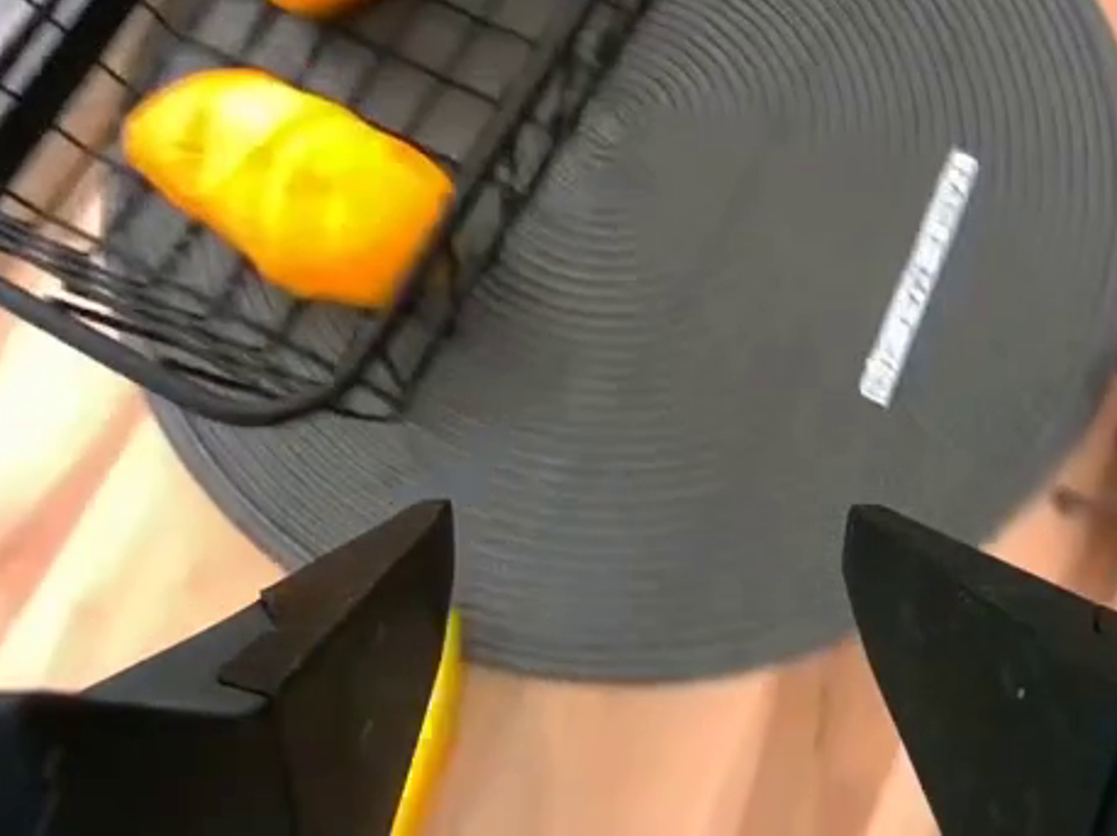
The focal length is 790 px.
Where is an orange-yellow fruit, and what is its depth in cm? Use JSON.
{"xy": [320, 193], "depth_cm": 23.0}
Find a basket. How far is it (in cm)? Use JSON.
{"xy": [254, 364], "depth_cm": 26.8}
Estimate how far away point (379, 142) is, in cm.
23.8
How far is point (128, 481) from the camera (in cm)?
26.2
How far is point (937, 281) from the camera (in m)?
0.267
